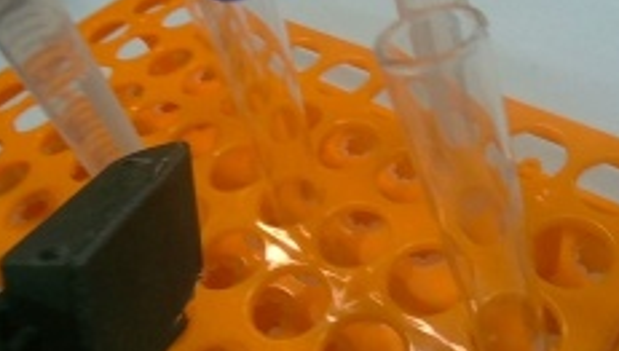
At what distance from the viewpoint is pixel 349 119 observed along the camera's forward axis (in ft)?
0.554

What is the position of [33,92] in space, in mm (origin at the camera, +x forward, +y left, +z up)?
(142, 63, 19)

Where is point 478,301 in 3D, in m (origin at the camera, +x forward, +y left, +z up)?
(0.106, -0.032, -0.024)

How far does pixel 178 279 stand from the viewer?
0.095m

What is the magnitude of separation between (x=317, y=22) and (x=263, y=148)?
18.2cm

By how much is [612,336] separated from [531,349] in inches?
0.63

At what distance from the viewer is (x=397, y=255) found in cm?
13.4

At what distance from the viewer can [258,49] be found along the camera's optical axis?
0.114 metres

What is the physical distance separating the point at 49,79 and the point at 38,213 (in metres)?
0.062

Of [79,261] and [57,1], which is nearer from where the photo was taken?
[79,261]

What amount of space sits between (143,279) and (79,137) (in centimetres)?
7.9

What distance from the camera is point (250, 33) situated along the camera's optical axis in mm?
111

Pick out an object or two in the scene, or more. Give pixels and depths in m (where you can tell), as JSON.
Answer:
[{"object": "orange-capped tube", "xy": [25, 30], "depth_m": 0.130}, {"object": "blue-capped tube", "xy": [234, 30], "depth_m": 0.111}, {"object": "uncapped clear tube", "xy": [462, 180]}]

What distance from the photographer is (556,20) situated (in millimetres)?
252

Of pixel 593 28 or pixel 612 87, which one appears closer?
pixel 612 87

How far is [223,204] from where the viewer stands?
0.160m

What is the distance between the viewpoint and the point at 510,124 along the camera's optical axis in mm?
155
